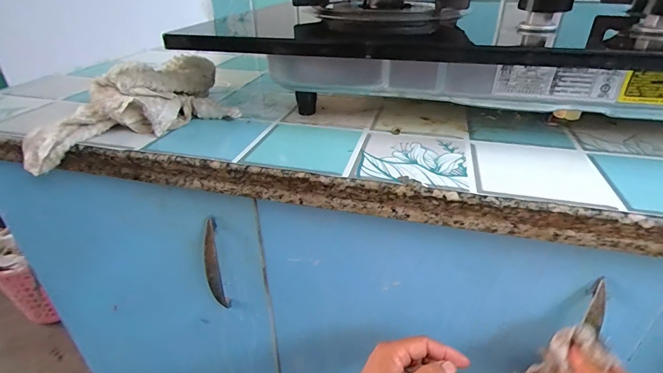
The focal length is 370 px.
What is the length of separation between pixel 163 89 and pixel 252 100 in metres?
0.108

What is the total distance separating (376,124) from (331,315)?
232 mm

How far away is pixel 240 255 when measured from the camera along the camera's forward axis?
1.422 ft

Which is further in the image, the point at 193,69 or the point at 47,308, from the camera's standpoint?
the point at 47,308

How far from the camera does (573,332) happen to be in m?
0.332

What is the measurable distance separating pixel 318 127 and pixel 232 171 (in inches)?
4.71

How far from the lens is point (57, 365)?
39.01 inches

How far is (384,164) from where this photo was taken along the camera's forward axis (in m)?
0.318

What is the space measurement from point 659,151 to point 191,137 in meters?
0.452

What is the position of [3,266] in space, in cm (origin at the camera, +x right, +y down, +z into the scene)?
(-85.9, 21.0, 96.5)

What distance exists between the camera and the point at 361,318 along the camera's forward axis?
435 mm

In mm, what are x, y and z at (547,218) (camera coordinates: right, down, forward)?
(158, 24, 269)

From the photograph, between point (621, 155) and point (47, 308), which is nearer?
point (621, 155)

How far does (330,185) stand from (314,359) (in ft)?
0.973

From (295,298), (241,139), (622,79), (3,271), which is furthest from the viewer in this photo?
(3,271)

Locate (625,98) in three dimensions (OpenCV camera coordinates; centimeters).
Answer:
(24.9, -7.5, 31.3)

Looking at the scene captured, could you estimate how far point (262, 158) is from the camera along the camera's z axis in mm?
343

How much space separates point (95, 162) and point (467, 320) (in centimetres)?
41.9

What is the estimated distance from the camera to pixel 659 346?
0.354 m

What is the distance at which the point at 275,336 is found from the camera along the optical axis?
0.496m

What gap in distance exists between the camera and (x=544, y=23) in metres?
0.329

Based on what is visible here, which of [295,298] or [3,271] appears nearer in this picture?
[295,298]

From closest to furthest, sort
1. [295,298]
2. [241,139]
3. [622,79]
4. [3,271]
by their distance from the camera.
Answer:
1. [622,79]
2. [241,139]
3. [295,298]
4. [3,271]
